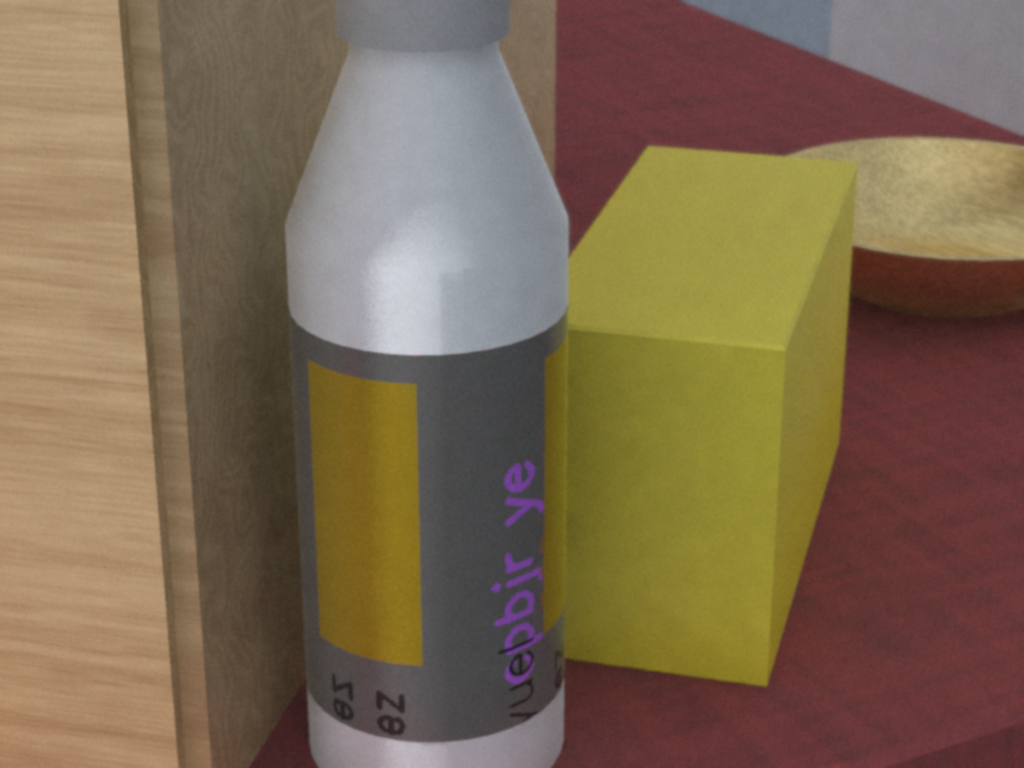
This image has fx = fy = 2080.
Depth of the bottle located at <430, 401> from the viewer?
~36.0 cm.
The bowl located at <938, 219> is how far from the camera?
~67.8 cm.
I'm checking: the box located at <702, 406> further than 29 cm from the camera? Answer yes or no.
Yes.
closest to cam between point <628, 642> and point <86, 236>?
Point <86, 236>.
Find the real distance, not the image one, between the bowl located at <938, 219> and point <628, 642>.
~28.8 cm.
Depth reading at point <304, 278>?
~36.2 cm.
How far does the camera sit from point <363, 664>?
~38.5 cm.
Which one is less deep in the scene, point <595, 387> or point <367, 330>?
Point <367, 330>.
